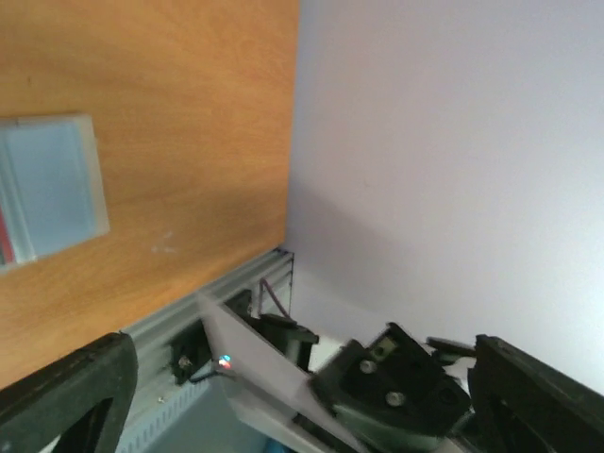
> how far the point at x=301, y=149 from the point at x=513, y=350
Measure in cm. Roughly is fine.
71 centimetres
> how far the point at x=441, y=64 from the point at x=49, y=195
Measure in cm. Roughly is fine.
64 centimetres
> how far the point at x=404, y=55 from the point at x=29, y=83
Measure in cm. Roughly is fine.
60 centimetres
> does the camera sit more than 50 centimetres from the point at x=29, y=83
no
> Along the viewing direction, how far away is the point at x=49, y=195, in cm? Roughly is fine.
28 centimetres
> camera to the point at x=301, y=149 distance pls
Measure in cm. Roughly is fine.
76 centimetres
